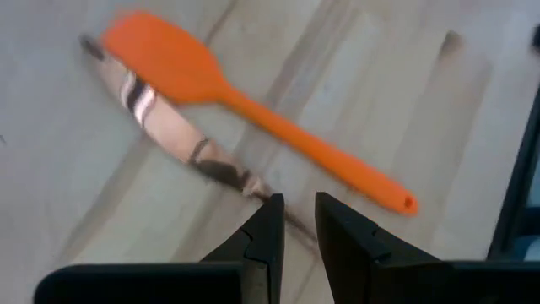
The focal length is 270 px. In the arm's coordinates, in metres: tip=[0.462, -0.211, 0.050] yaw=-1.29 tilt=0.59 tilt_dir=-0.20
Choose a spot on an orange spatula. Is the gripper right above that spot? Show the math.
Orange spatula: at (171, 60)
Spot straight below the gripper: (265, 201)
Gap right in the picture ≈ -0.054 m
Gap up in the picture ≈ 0.078 m
Picture right, in the arm's axes = (cos(yaw), sin(yaw)) = (cos(-1.29), sin(-1.29)) = (0.277, -0.961)
Picture up, in the arm's axes = (-sin(yaw), cos(yaw)) = (0.961, 0.277)
Move = gap right · picture right + gap up · picture up = -0.054 · (0.277, -0.961) + 0.078 · (0.961, 0.277) = (0.060, 0.073) m
Goal = tip + move = (0.462, -0.211) + (0.060, 0.073) = (0.522, -0.138) m
Length of the move = √(0.060² + 0.073²) = 0.094 m
Lined up (within 0.02 m)? 0.094 ≥ 0.02, so no
